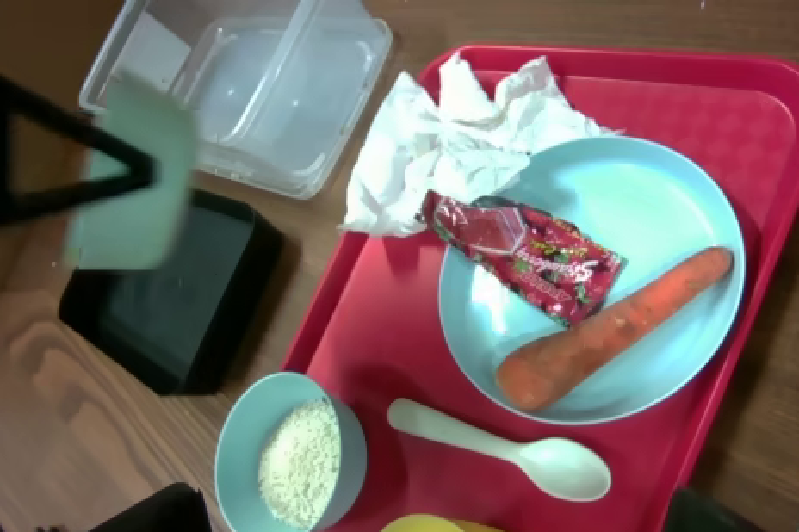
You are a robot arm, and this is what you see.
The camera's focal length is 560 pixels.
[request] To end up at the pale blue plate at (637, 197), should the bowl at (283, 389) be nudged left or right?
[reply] right
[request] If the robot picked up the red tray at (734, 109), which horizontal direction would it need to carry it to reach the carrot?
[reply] left
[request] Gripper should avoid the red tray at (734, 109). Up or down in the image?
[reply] down
